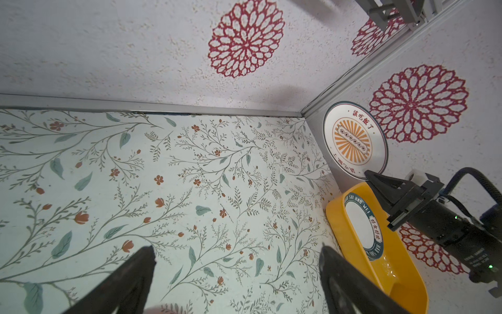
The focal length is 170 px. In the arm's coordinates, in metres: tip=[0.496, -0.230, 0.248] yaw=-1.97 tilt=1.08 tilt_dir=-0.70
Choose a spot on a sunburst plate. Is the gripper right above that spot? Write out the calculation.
Sunburst plate: at (353, 139)
Spot straight below the gripper: (157, 264)
Offset right in the picture: about 0.364 m
Offset up in the picture: about 0.241 m
Picture right, in the arm's axes = (cos(yaw), sin(yaw)) = (cos(-1.97), sin(-1.97)) = (-0.389, -0.921)
Picture up, in the arm's axes = (-sin(yaw), cos(yaw)) = (0.921, -0.389)
Move = offset right * picture right + offset up * picture up = 0.364 * (-0.389, -0.921) + 0.241 * (0.921, -0.389) = (0.080, -0.429) m
Target = tip + move = (0.496, -0.230) + (0.080, -0.429) = (0.576, -0.659) m
Length of the move = sqrt(0.080^2 + (-0.429)^2) = 0.436 m
Lined up (within 0.02 m)? 0.436 >= 0.02, so no
